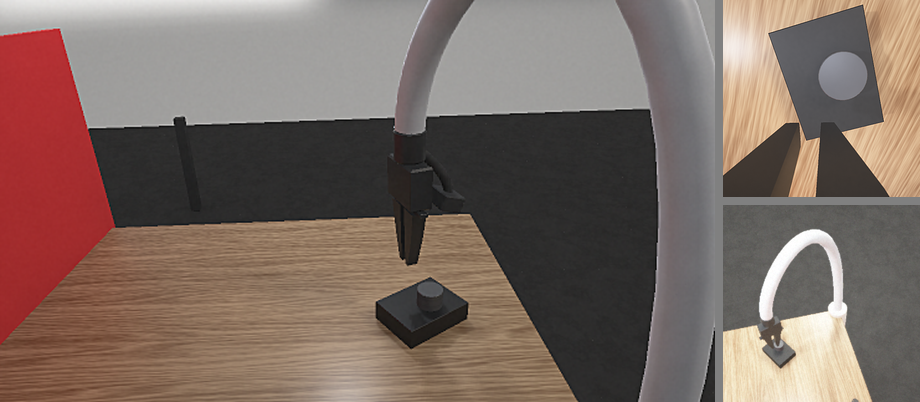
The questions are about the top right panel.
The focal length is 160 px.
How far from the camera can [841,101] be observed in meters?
0.163

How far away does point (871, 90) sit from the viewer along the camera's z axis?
15.9 cm

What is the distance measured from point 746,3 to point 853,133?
0.636ft

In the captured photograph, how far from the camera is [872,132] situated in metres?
0.210

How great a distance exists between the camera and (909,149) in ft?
0.712

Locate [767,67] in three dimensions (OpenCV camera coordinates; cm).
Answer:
(-6.3, -3.6, 18.7)

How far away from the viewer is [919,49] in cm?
17.7

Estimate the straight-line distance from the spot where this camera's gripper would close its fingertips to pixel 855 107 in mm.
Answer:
82

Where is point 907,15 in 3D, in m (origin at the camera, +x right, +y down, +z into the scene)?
(0.092, -0.088, 0.167)

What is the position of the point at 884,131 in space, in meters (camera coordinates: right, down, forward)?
(0.083, 0.045, 0.209)

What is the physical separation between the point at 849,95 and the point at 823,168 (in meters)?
0.084

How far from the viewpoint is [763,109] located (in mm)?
203

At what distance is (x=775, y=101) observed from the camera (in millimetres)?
200

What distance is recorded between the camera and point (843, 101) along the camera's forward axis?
16.3 centimetres

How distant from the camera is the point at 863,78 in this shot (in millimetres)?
128

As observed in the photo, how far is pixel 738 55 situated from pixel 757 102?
0.058 m

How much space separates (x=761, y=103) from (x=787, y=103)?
1.25 inches

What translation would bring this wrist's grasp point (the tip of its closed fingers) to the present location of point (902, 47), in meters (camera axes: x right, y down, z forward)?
(0.098, -0.079, 0.081)

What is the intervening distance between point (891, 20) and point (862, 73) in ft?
0.289

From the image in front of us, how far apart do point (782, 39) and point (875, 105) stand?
0.366 ft
